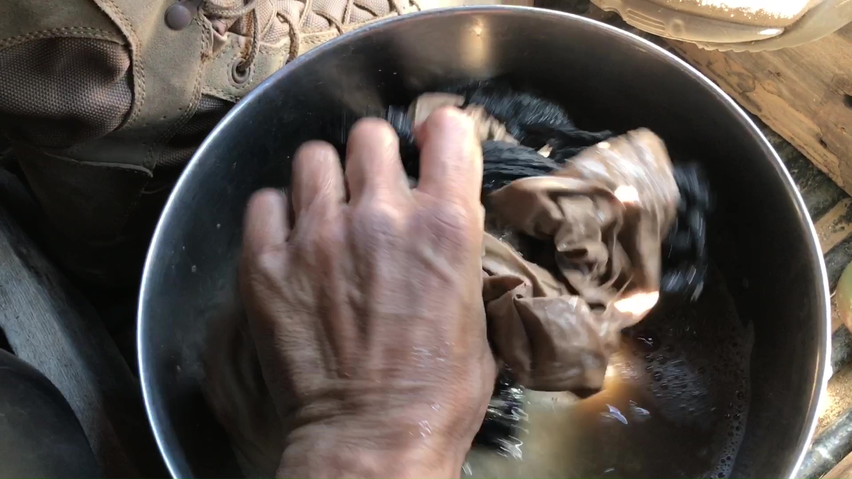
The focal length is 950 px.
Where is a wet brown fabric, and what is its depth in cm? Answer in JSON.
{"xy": [585, 257], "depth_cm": 36.3}
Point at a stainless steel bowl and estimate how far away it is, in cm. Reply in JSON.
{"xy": [562, 73], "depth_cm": 42.9}
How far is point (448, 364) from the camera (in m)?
0.320
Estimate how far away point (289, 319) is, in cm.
33.5
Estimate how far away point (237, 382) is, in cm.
38.6
